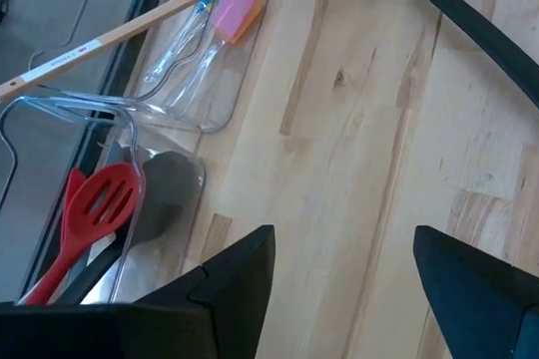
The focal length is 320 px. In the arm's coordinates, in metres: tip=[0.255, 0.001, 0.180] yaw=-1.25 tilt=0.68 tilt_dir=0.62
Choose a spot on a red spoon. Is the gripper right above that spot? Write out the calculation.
Red spoon: pixel (101, 204)
Where the gripper would land: (378, 264)
Gap right in the image: about -0.254 m
Gap up in the image: about 0.055 m
Image right, in the arm's axes = (cos(yaw), sin(yaw)) = (cos(-1.25), sin(-1.25)) = (0.315, -0.949)
Image up, in the arm's axes = (-sin(yaw), cos(yaw)) = (0.949, 0.315)
Move = gap right * image right + gap up * image up = -0.254 * (0.315, -0.949) + 0.055 * (0.949, 0.315) = (-0.028, 0.258) m
Target = tip + move = (0.255, 0.001) + (-0.028, 0.258) = (0.227, 0.259) m
Distance to move = sqrt((-0.028)^2 + 0.258^2) = 0.260 m
Lined up (within 0.02 m)? 0.260 >= 0.02, so no
